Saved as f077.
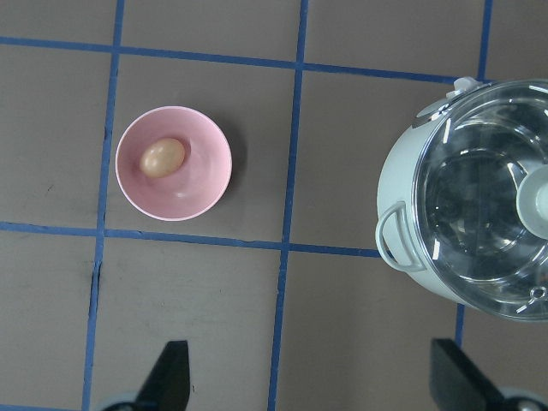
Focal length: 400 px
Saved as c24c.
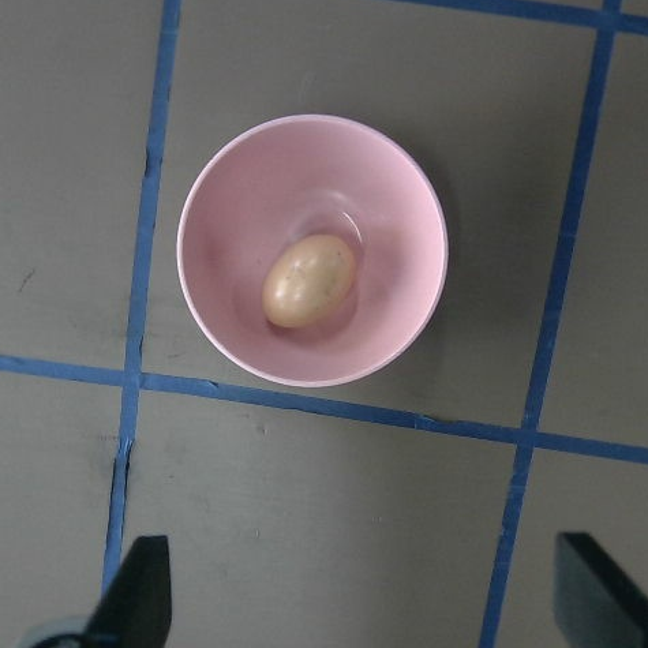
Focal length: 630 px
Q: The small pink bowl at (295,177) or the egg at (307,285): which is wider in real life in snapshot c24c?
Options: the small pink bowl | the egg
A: the small pink bowl
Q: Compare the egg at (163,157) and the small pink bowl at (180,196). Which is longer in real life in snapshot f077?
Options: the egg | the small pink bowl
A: the small pink bowl
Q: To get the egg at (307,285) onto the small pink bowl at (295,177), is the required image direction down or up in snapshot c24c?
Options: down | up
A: up
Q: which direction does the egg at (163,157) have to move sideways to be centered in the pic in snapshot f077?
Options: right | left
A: right
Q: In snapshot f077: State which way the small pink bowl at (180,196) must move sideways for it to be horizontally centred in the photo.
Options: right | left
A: right
